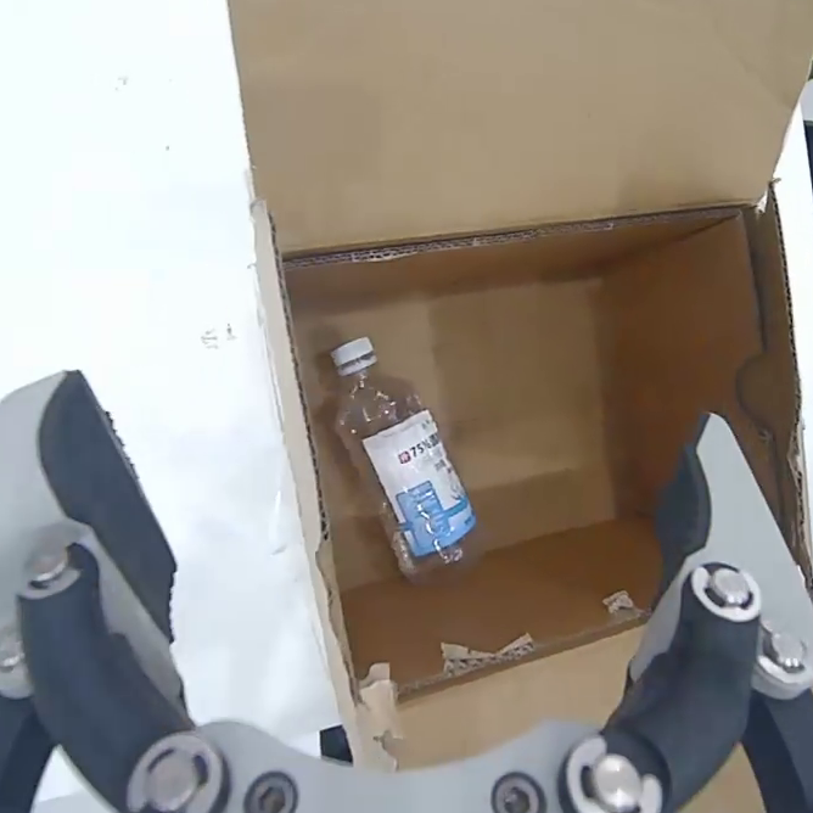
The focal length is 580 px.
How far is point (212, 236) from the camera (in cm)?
42.8
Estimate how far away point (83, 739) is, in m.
0.065
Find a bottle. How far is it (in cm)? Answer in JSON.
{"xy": [392, 441], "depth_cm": 39.4}
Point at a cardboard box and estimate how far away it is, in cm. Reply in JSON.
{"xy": [511, 173], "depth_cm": 29.0}
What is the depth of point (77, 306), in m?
0.405
